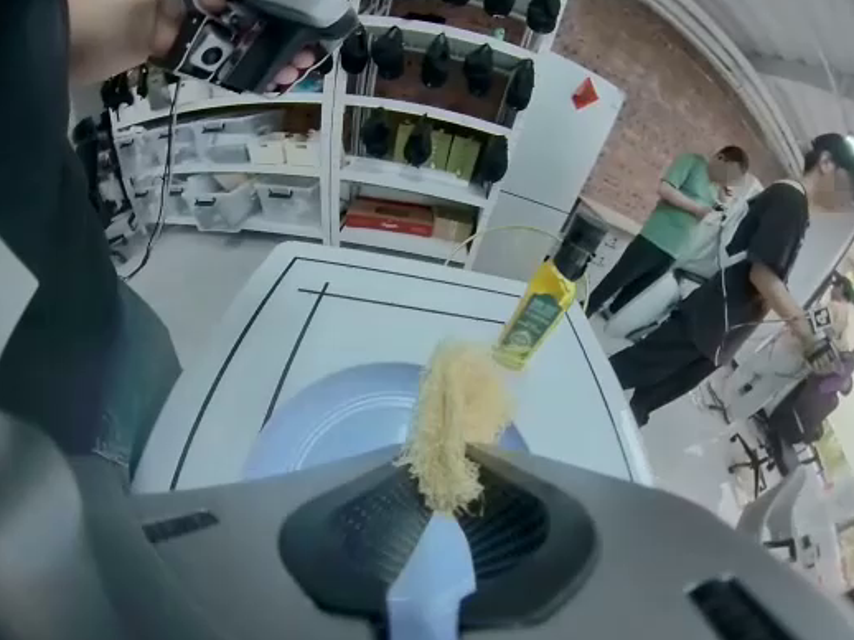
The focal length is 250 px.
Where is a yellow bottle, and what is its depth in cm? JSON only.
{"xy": [553, 286], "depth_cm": 23.5}
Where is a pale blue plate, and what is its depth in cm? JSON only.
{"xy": [355, 411], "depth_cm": 23.1}
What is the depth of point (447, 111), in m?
1.08
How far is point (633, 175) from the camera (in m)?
1.75
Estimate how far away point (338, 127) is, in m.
1.14
